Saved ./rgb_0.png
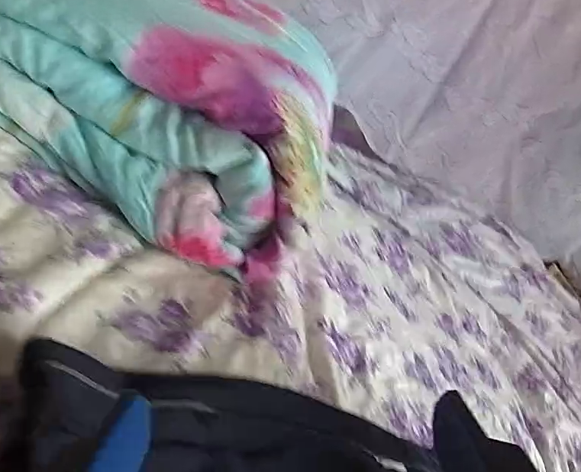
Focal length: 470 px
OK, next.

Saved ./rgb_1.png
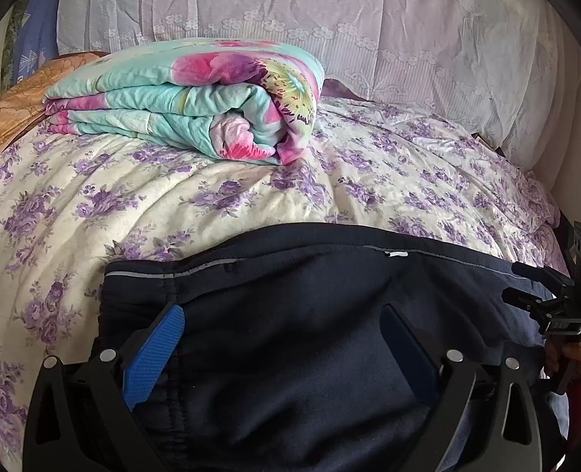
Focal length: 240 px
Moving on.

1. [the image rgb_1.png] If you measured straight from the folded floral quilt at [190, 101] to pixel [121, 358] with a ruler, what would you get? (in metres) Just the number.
0.240
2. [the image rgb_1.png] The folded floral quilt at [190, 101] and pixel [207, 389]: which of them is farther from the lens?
folded floral quilt at [190, 101]
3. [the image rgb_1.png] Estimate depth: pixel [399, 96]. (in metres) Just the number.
0.500
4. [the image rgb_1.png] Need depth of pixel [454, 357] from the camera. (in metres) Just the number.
0.063
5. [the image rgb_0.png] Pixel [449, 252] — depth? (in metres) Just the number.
0.623
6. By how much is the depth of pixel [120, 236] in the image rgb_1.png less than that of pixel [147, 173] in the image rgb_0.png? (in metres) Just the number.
0.129
